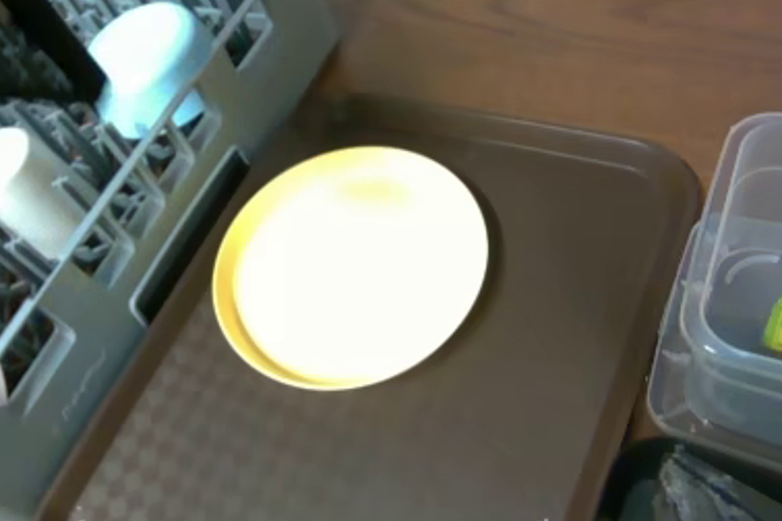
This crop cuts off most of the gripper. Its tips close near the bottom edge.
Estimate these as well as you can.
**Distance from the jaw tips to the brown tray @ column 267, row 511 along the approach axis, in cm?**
22.2 cm

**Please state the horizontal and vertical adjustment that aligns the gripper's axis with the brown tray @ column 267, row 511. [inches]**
left 1.0 in, down 8.7 in

